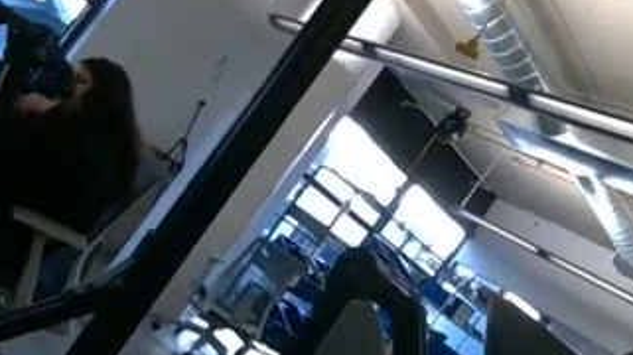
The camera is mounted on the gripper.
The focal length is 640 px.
What distance separates the spot at column 241, row 4 from the camera?
1) 1561 cm
2) 483 cm
3) 868 cm
2) 483 cm
What is the depth value of the spot at column 213, row 73?
1) 825 cm
2) 483 cm
2) 483 cm
Is the spot at column 190, row 237 nearer to the camera than the spot at column 275, row 231, or the other way round?
1) the spot at column 190, row 237
2) the spot at column 275, row 231
1) the spot at column 190, row 237
distance from camera to the spot at column 434, row 160?
1) 789 cm
2) 528 cm
2) 528 cm
